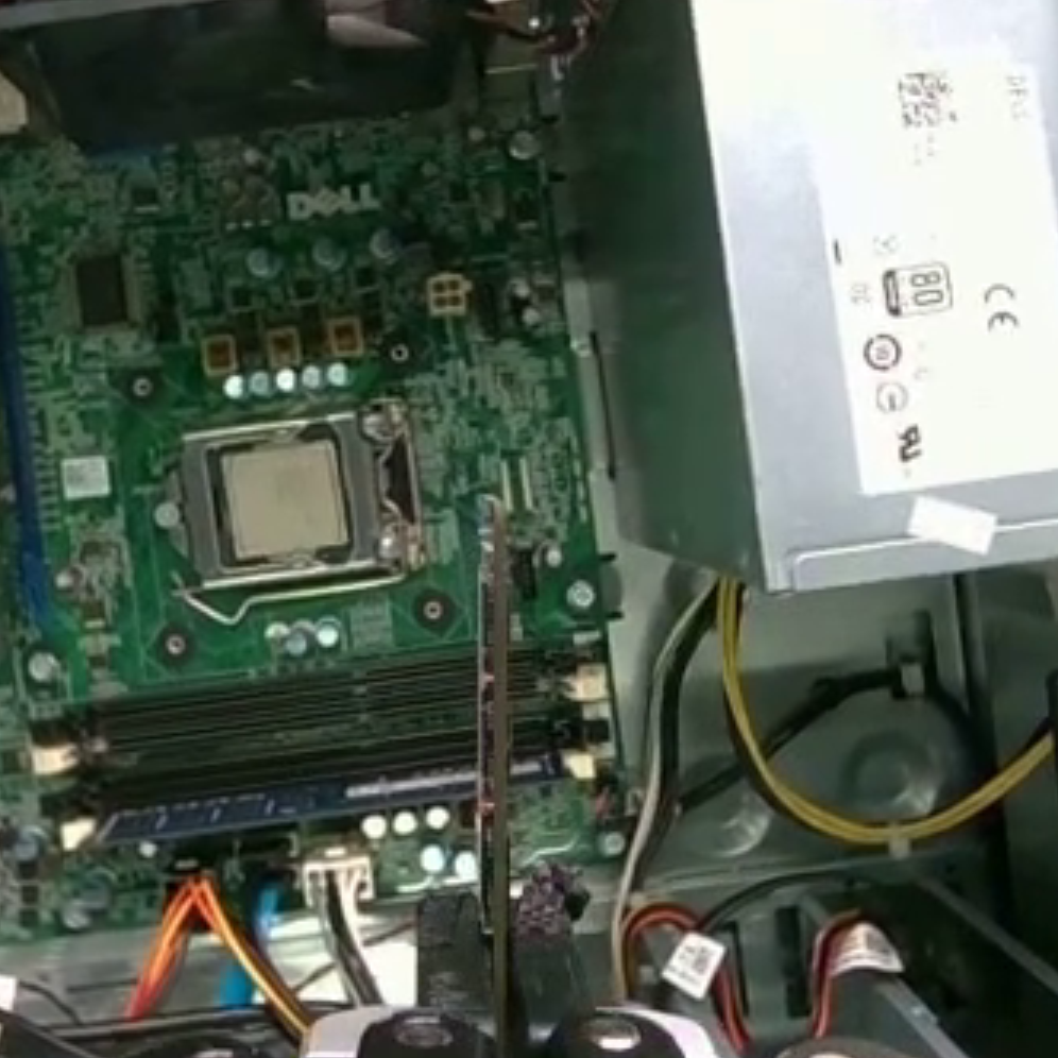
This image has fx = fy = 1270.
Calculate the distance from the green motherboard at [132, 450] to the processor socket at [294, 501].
The green motherboard at [132, 450] and the processor socket at [294, 501] are 2.0 in apart.
